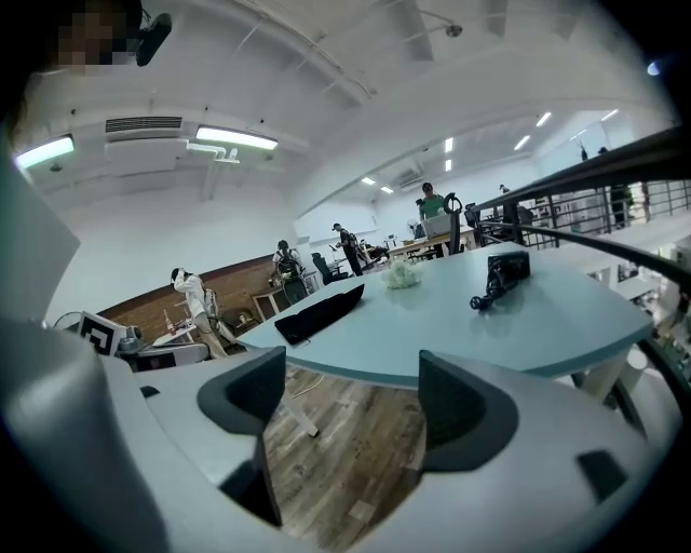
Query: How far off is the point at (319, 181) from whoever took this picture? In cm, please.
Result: 306 cm.
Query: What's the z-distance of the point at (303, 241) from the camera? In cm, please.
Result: 391 cm.
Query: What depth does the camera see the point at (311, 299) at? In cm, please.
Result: 93 cm.
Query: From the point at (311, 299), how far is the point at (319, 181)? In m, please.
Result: 2.95 m.
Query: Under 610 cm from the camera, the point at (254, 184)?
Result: Yes.
